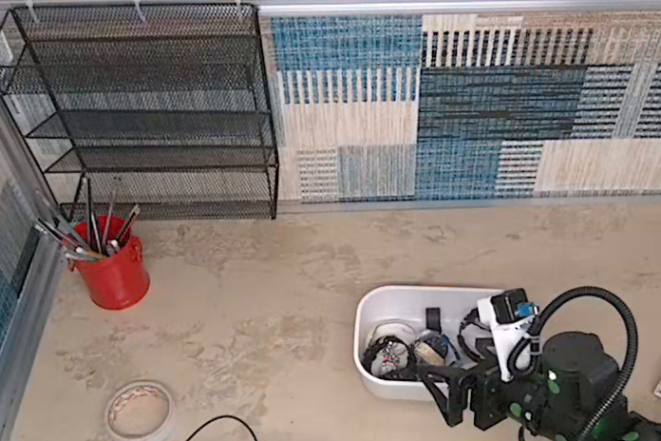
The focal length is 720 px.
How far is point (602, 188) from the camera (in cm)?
126.9
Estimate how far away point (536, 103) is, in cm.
113.1
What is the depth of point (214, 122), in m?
1.13
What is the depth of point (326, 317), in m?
1.09
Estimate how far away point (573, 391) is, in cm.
67.3
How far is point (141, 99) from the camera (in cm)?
110.3
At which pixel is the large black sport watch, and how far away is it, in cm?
(387, 355), 102.3 cm
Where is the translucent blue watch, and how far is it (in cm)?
(431, 350), 98.1 cm
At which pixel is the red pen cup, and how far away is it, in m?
(118, 279), 1.100 m
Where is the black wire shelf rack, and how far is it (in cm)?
(160, 110), 111.8 cm
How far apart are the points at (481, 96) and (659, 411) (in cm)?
53.1
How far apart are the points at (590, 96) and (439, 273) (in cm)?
36.0
